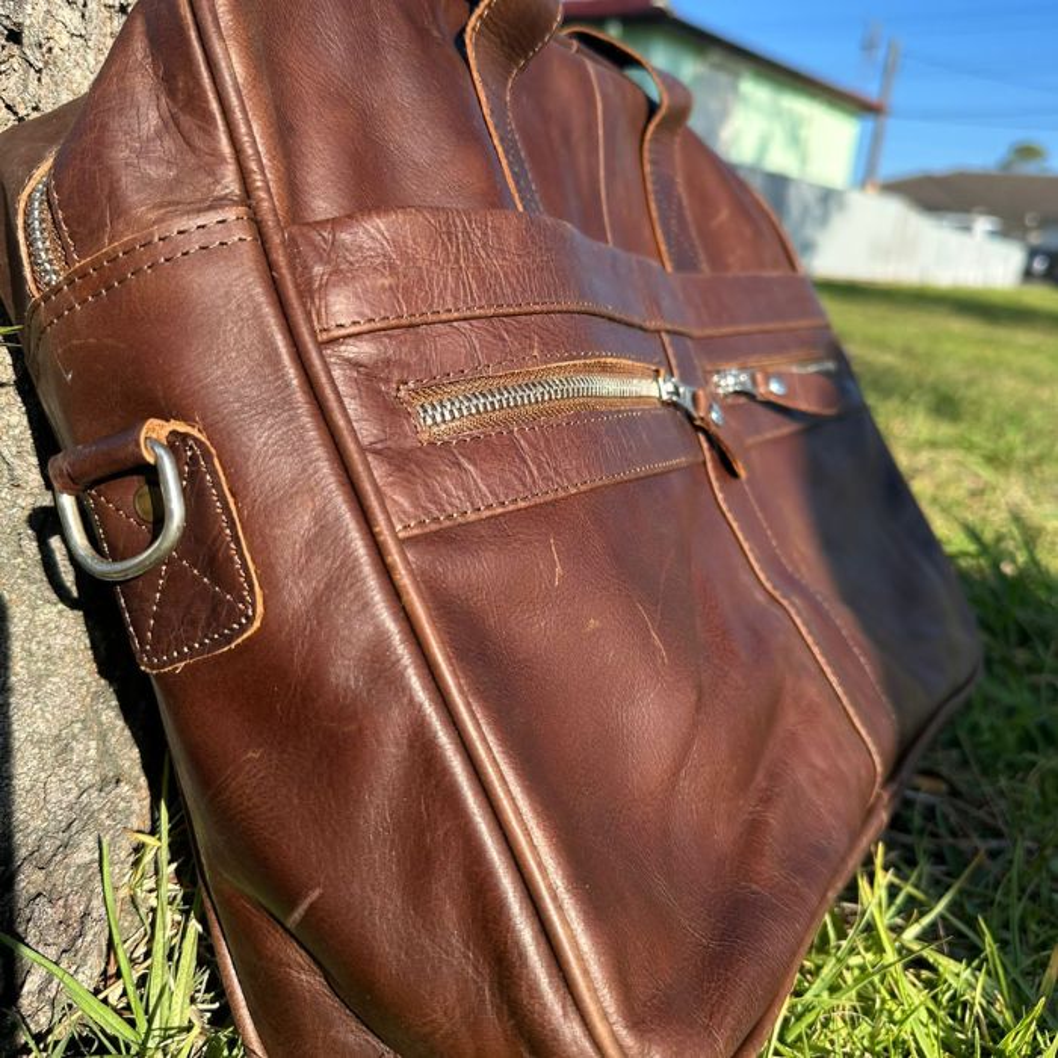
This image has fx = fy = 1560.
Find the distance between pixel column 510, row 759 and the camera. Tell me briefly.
427 mm, roughly.

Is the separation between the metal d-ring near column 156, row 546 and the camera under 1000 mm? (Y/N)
Y

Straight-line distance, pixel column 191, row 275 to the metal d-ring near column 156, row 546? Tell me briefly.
Looks like 75 mm.

